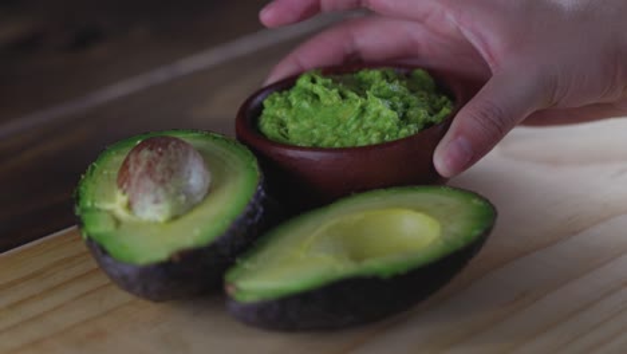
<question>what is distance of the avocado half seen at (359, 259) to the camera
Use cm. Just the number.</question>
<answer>59.2</answer>
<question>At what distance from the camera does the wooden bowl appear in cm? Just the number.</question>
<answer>62.8</answer>
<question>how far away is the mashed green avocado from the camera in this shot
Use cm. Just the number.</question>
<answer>64.5</answer>
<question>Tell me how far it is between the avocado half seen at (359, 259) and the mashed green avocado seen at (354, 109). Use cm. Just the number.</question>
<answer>8.1</answer>
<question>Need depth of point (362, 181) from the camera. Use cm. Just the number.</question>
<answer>63.2</answer>
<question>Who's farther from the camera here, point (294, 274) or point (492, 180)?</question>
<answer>point (492, 180)</answer>
